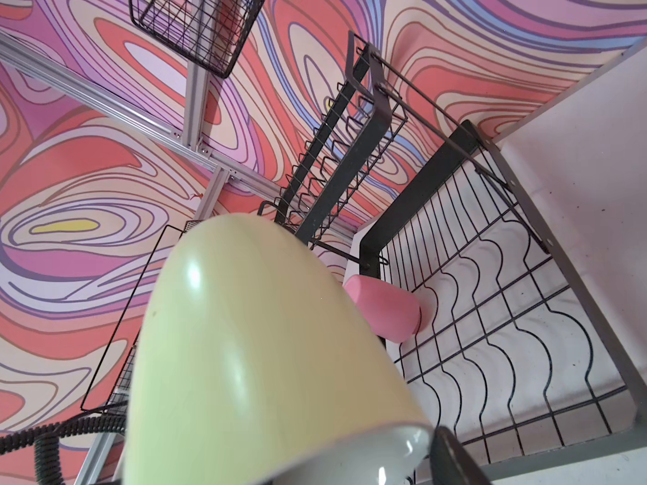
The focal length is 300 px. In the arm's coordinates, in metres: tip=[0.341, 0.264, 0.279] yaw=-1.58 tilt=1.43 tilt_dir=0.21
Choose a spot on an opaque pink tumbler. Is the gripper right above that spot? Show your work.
Opaque pink tumbler: pixel (382, 308)
Spot straight below the gripper: (401, 459)
Offset right in the image ≈ -0.154 m
Offset up in the image ≈ 0.249 m
Image right, in the arm's axes = (cos(yaw), sin(yaw)) = (cos(-1.58), sin(-1.58)) = (-0.009, -1.000)
Image up, in the arm's axes = (-sin(yaw), cos(yaw)) = (1.000, -0.009)
Move = offset right × image right + offset up × image up = -0.154 × (-0.009, -1.000) + 0.249 × (1.000, -0.009) = (0.250, 0.152) m
Goal = tip + move = (0.341, 0.264) + (0.250, 0.152) = (0.591, 0.416) m
Length of the move = √(0.250² + 0.152²) = 0.293 m
Lined up (within 0.02 m)? 0.293 ≥ 0.02, so no
